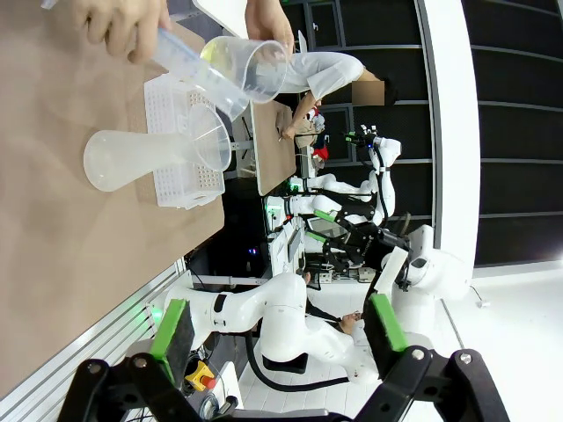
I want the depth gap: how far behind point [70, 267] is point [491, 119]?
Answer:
roughly 361 centimetres
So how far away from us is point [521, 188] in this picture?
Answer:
roughly 413 centimetres
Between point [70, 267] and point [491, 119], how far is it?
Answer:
roughly 533 centimetres
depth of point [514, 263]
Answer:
roughly 442 centimetres
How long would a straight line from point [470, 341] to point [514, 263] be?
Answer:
roughly 232 centimetres
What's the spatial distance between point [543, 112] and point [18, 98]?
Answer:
roughly 599 centimetres
